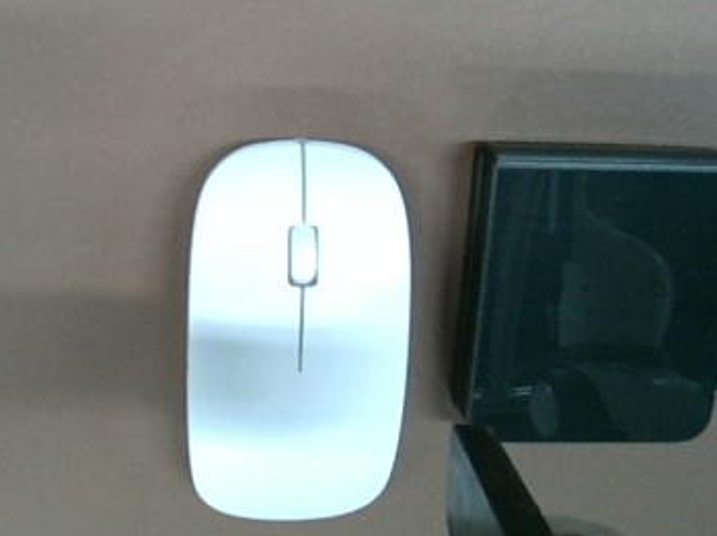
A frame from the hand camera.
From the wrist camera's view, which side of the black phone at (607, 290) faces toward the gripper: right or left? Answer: Left
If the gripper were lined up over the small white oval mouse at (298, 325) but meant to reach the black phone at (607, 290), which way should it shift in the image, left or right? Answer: Right
